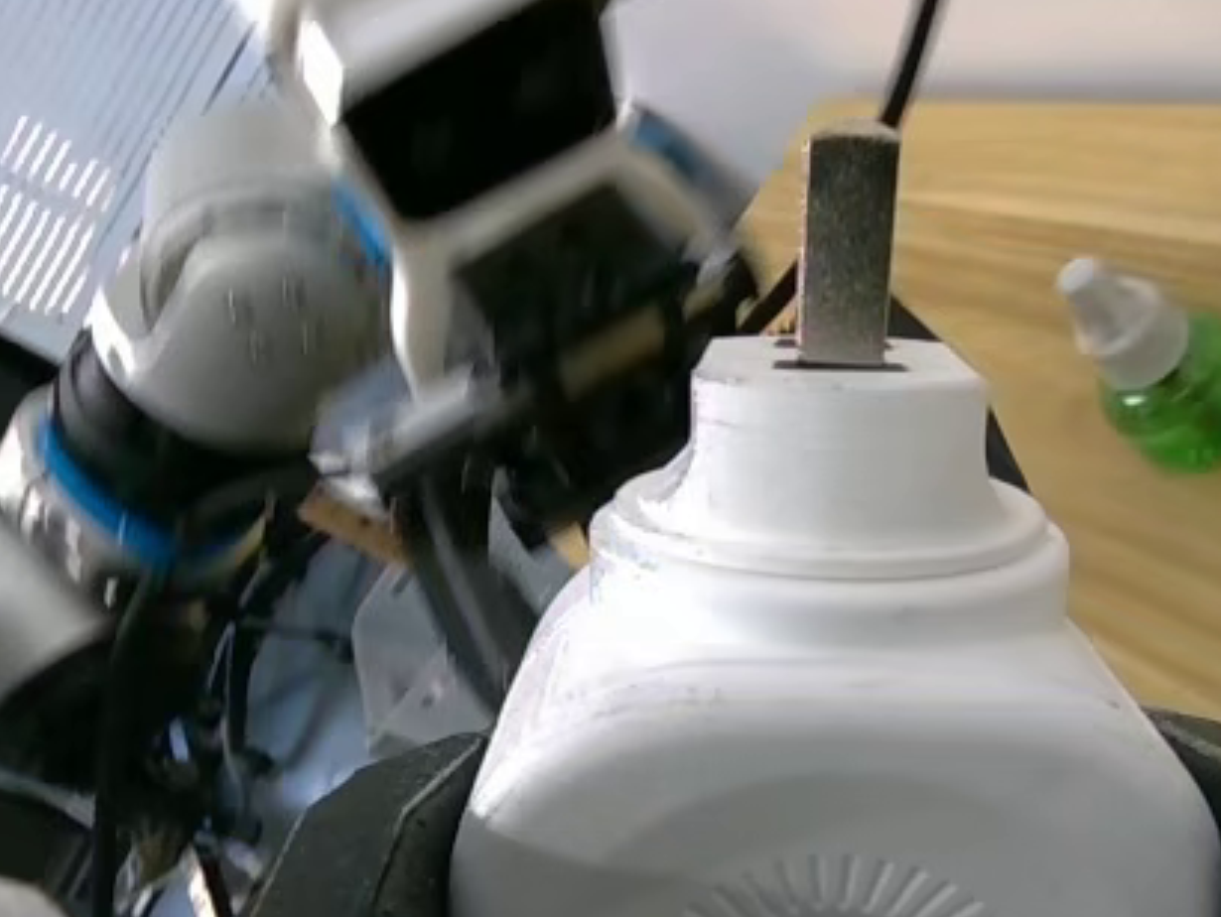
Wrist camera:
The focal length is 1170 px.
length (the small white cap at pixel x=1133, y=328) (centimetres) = 4.5
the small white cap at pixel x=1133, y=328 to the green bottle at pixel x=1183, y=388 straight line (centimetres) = 2.8
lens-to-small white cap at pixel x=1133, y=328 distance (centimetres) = 33.7
